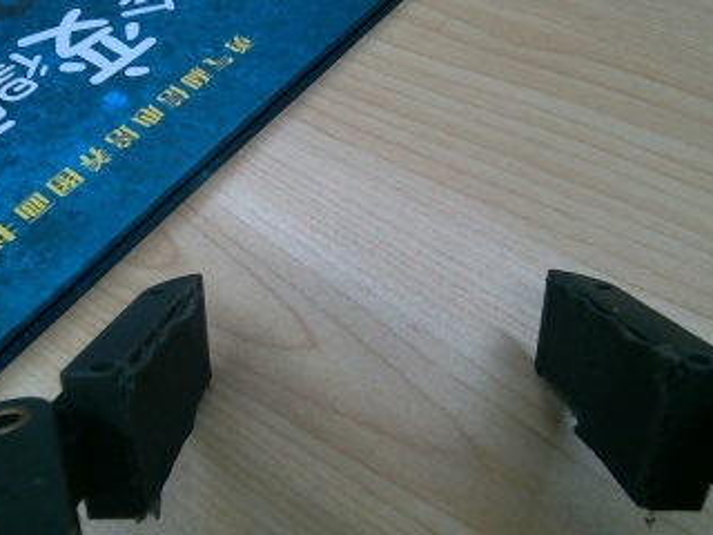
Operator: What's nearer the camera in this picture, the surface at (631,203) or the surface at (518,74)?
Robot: The surface at (631,203) is closest.
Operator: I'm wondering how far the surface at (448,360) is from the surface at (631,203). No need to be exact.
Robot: Close to 7 centimeters.
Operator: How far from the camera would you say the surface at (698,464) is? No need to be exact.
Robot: Approximately 6 centimeters.
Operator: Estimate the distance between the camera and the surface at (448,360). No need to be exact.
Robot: Approximately 11 centimeters.
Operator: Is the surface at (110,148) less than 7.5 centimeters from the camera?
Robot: No.
